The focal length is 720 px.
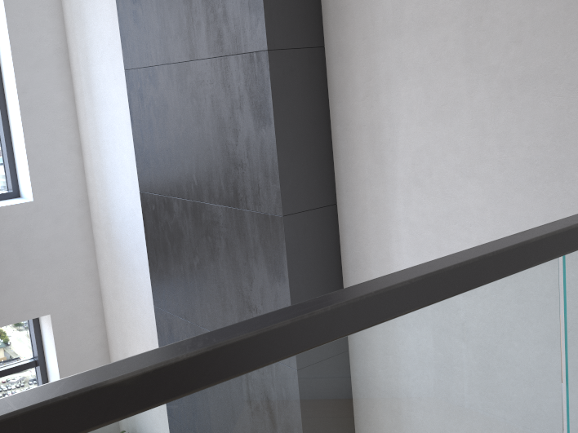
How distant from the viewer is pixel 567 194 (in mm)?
2428

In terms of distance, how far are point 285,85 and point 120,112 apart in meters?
2.39

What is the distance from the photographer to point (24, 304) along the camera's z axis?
19.2ft

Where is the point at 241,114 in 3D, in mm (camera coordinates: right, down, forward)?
(-223, -476, 3369)

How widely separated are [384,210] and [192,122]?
3.89ft

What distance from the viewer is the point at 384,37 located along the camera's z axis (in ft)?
9.77

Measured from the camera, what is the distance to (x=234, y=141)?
3.46 metres

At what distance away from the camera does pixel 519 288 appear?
126cm

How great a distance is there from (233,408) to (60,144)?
5.34 meters

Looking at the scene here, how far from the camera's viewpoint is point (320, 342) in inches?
38.1

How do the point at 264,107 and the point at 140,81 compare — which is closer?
the point at 264,107

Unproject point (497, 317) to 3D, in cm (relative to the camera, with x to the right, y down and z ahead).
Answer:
(35, 17, 123)

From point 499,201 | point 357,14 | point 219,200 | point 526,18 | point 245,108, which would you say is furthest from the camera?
point 219,200

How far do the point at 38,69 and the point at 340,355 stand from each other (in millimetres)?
5304

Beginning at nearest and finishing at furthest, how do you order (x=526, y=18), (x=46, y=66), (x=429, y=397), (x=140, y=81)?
(x=429, y=397)
(x=526, y=18)
(x=140, y=81)
(x=46, y=66)

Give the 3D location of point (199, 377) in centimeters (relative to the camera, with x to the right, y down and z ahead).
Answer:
(-11, 19, 86)

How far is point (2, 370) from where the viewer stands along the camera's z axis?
621 cm

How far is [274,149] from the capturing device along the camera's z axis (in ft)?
10.5

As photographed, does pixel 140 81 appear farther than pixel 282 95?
Yes

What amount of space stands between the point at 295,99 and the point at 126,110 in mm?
2265

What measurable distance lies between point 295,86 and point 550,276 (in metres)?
2.08

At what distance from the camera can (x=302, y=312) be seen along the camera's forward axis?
958 mm
